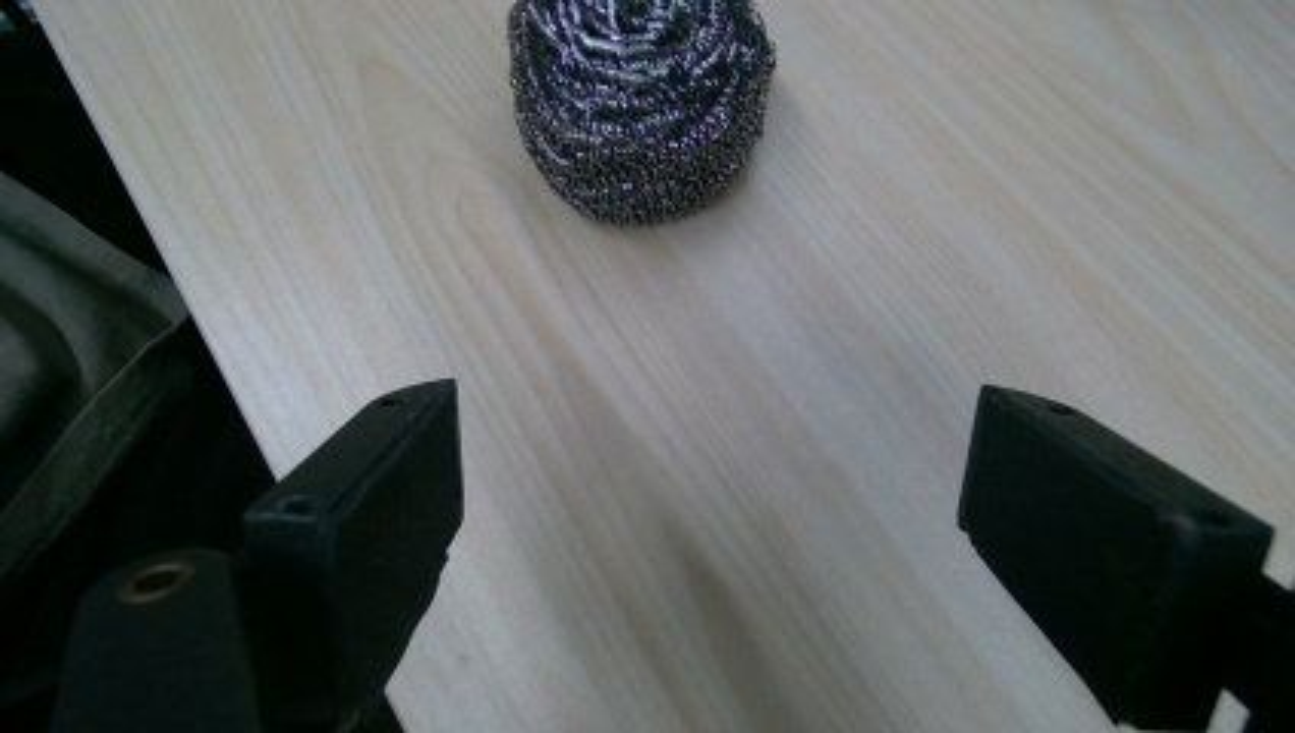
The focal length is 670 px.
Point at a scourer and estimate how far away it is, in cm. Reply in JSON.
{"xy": [642, 102], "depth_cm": 13.4}
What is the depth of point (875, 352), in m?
0.16
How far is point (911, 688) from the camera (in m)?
0.14
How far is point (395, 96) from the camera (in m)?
0.18
